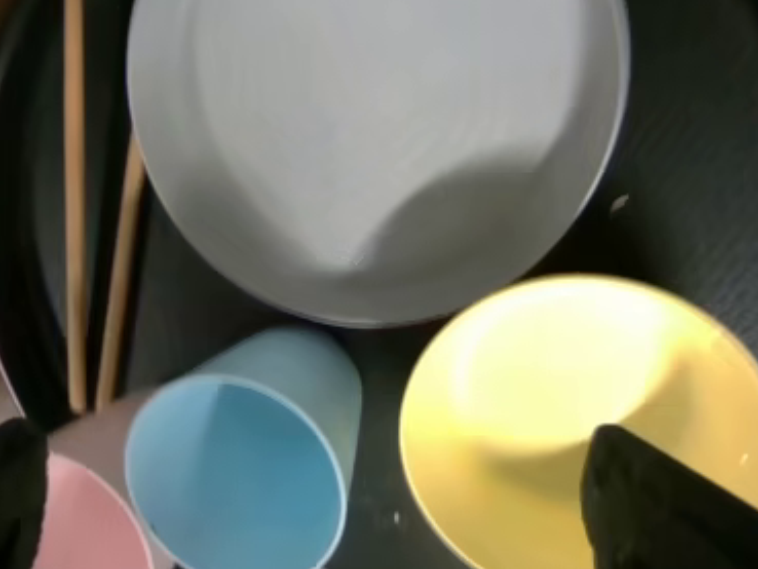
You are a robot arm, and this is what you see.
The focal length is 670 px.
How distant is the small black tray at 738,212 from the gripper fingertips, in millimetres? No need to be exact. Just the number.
213
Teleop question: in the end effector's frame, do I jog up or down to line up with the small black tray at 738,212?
down
